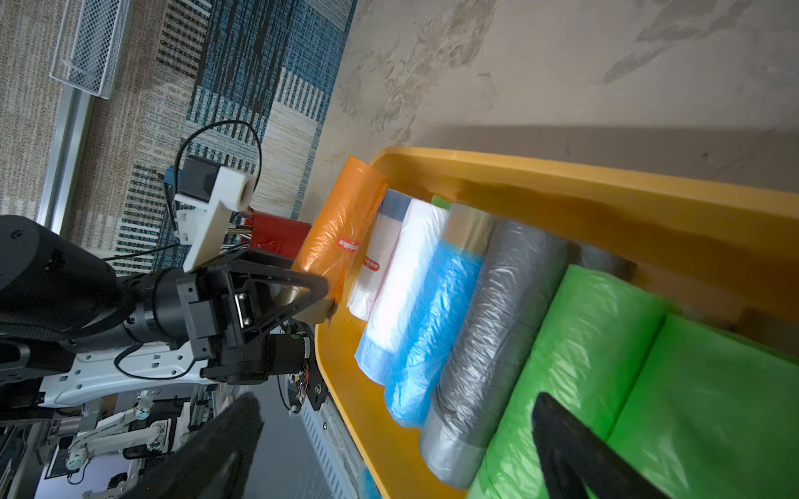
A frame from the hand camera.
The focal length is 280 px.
the white roll near (425, 217) side relative to gripper (left/right): right
end-effector offset to the grey roll near (522, 271): right 69mm; up 9mm; forward 69mm
fingertip-to-blue roll near (450, 279) lateral offset: right 37mm
the white roll near (425, 217) depth estimate: 223mm
